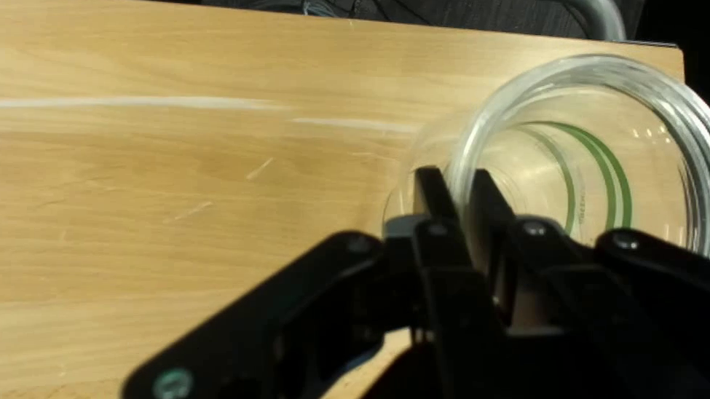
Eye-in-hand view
distance from camera to the surface at column 516, row 70 ... 13.0 inches
the surface at column 376, row 68 observed depth ... 12.2 inches
the surface at column 180, row 112 camera distance ... 11.2 inches
farther one between the surface at column 9, row 349 and the surface at column 467, row 95 ... the surface at column 467, row 95
